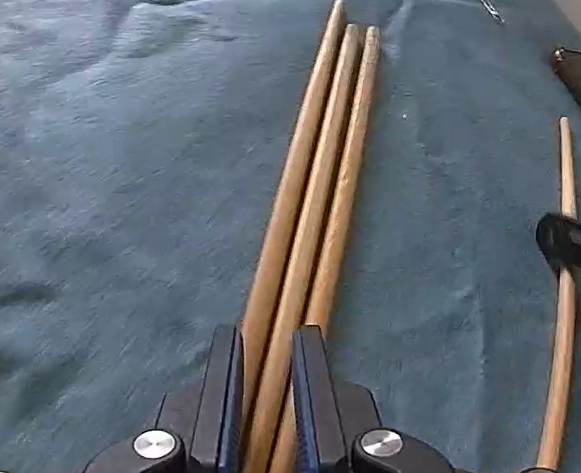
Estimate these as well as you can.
farther from lens, pixel column 338, row 62 or pixel column 207, row 301 = pixel column 338, row 62
d_depth(pixel column 181, row 53, pixel column 110, row 339) (centimetres) = 6.1
point-to-point distance pixel column 427, row 160–pixel column 181, row 53 (centimetres) = 10.9
nearer of pixel column 427, row 160 and pixel column 193, row 312 = pixel column 193, row 312
